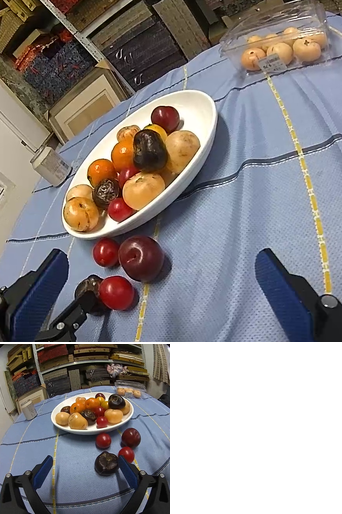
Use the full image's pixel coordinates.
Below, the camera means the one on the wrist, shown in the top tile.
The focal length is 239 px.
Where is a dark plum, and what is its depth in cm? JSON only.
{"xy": [142, 258], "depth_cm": 18.5}
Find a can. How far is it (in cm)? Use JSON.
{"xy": [50, 166], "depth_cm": 50.0}
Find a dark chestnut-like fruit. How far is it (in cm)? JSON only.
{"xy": [88, 285], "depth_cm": 21.6}
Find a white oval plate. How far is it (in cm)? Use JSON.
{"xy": [204, 148], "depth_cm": 21.9}
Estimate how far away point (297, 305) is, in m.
0.070
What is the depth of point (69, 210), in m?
0.271
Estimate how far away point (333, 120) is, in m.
0.181
